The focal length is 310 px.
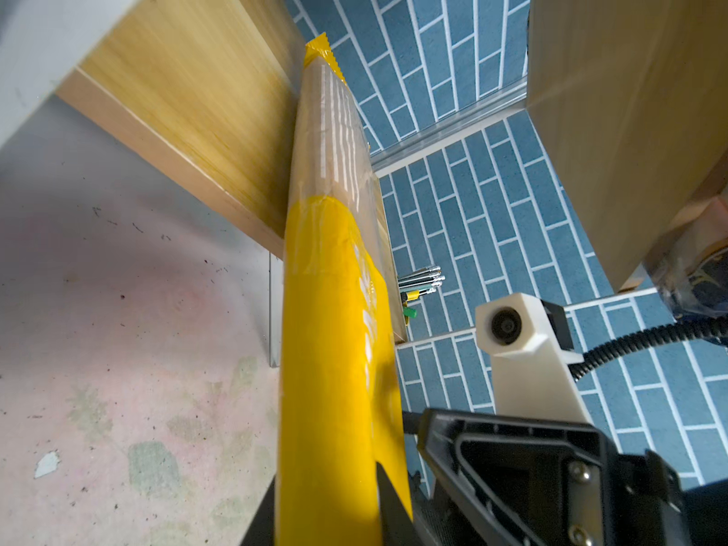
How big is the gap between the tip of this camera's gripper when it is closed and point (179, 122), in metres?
0.12

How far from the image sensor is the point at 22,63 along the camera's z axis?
0.205 feet

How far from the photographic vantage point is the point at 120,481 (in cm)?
17.5

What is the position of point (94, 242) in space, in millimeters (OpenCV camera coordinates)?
(-200, -21, 206)

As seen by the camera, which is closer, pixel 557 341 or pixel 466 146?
pixel 557 341

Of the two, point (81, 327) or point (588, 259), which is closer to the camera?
point (81, 327)

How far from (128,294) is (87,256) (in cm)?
3.6

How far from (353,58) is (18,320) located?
1.697ft

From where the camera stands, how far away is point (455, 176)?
2.342ft

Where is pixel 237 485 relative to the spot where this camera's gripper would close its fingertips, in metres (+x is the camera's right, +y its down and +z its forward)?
(-0.105, 0.124, 0.168)

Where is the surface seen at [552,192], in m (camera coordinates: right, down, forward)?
(0.350, -0.139, 0.643)

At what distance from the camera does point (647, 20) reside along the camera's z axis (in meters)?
0.16

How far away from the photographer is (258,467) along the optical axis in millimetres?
287

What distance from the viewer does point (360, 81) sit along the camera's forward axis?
1.798 ft

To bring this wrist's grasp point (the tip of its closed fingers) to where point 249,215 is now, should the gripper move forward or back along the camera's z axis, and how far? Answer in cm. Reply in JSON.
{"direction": "forward", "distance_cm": 3.3}

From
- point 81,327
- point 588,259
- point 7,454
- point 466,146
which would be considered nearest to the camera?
point 7,454

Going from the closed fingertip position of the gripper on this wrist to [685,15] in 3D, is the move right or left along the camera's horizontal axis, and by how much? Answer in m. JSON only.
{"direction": "right", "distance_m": 0.131}

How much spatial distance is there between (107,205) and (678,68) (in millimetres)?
338

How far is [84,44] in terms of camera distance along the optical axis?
0.205 ft

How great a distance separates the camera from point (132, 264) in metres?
0.23

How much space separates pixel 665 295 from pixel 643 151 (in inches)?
3.71

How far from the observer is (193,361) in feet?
0.83

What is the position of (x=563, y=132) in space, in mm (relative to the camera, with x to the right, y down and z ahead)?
(157, -104, 278)

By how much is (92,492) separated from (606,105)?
1.238 feet

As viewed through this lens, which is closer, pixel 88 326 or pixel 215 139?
pixel 215 139

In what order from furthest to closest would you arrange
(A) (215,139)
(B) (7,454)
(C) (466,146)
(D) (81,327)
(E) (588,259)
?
(C) (466,146)
(E) (588,259)
(D) (81,327)
(B) (7,454)
(A) (215,139)

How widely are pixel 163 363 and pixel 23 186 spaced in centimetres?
14.2
